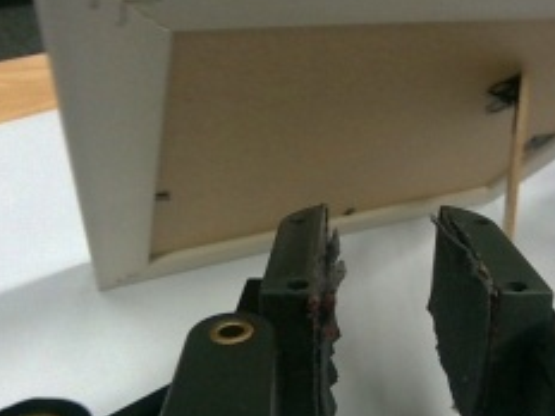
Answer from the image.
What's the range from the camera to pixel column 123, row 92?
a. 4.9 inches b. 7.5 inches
a
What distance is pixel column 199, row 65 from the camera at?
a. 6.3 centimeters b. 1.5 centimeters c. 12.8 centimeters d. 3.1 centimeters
c
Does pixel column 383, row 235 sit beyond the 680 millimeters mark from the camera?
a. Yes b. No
b
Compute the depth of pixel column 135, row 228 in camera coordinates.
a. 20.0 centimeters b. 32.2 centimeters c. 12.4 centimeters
a
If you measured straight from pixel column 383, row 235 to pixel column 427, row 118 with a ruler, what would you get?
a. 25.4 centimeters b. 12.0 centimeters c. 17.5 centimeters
b
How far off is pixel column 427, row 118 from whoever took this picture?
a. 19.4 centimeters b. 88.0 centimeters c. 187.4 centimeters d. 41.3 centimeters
a
